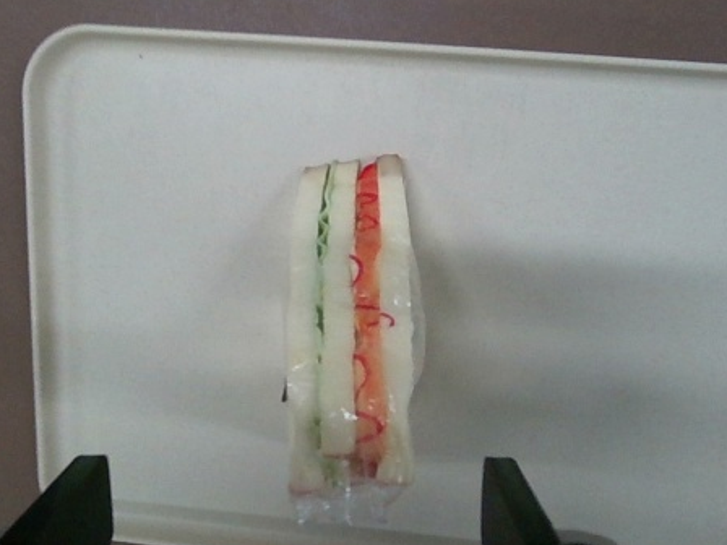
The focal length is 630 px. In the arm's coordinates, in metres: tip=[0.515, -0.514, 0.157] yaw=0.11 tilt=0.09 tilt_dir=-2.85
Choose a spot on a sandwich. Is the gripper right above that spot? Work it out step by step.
Sandwich: at (354, 326)
Spot straight below the gripper: (333, 365)
Offset right in the image ≈ 0.007 m
Offset up in the image ≈ 0.012 m
Image right, in the arm's axes = (cos(yaw), sin(yaw)) = (cos(0.11), sin(0.11)) = (0.994, 0.110)
Image up, in the arm's axes = (-sin(yaw), cos(yaw)) = (-0.110, 0.994)
Move = offset right × image right + offset up × image up = 0.007 × (0.994, 0.110) + 0.012 × (-0.110, 0.994) = (0.006, 0.013) m
New position = tip + move = (0.515, -0.514) + (0.006, 0.013) = (0.521, -0.501) m
Length of the move = √(0.006² + 0.013²) = 0.014 m
Lined up (within 0.02 m)? 0.014 < 0.02, so yes
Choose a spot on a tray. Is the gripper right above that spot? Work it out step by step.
Tray: at (602, 255)
Spot straight below the gripper: (333, 365)
Offset right in the image ≈ 0.119 m
Offset up in the image ≈ 0.030 m
Image right, in the arm's axes = (cos(yaw), sin(yaw)) = (cos(0.11), sin(0.11)) = (0.994, 0.110)
Image up, in the arm's axes = (-sin(yaw), cos(yaw)) = (-0.110, 0.994)
Move = offset right × image right + offset up × image up = 0.119 × (0.994, 0.110) + 0.030 × (-0.110, 0.994) = (0.115, 0.043) m
New position = tip + move = (0.515, -0.514) + (0.115, 0.043) = (0.630, -0.471) m
Length of the move = √(0.115² + 0.043²) = 0.123 m
Lined up (within 0.02 m)? 0.123 ≥ 0.02, so no
